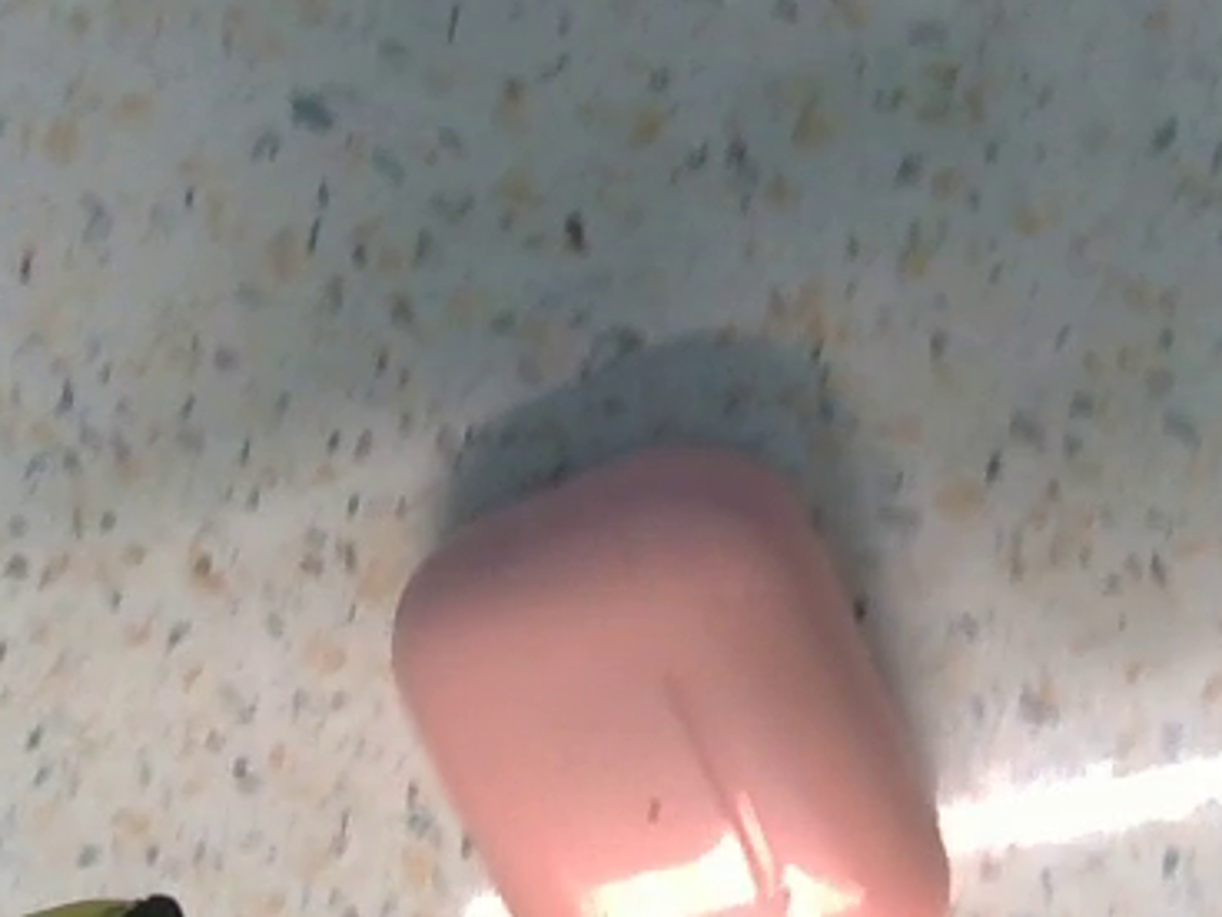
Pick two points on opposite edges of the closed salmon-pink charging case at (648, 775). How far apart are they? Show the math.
Real size ≈ 4.3 cm
Edge pixels: (483, 853), (877, 668)
Size in the image = sqrt((877 - 483)^2 + (853 - 668)^2) = 435 px
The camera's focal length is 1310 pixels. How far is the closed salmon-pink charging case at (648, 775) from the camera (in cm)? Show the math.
Depth = focal length * real size / size in the image = 1310 * 4.3 / 435 = 12.9 cm
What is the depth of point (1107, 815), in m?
0.137
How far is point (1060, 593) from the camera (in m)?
0.132
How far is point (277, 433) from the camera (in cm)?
14.0
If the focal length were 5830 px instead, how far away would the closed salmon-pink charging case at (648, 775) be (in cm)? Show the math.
Depth = focal length * real size / size in the image = 5830 * 4.3 / 435 = 57.6 cm
